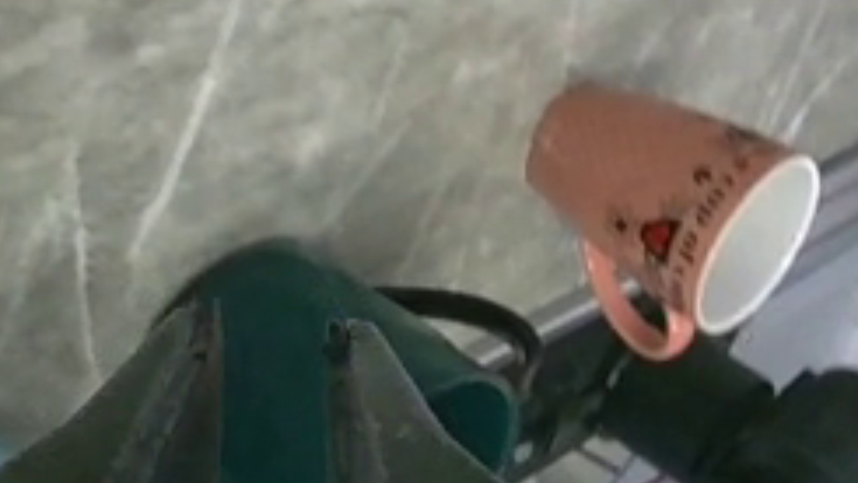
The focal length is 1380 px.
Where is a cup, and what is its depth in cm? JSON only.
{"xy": [695, 208], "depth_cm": 45.2}
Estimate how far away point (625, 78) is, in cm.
53.6
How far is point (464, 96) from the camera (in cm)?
46.9
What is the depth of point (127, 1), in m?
0.35
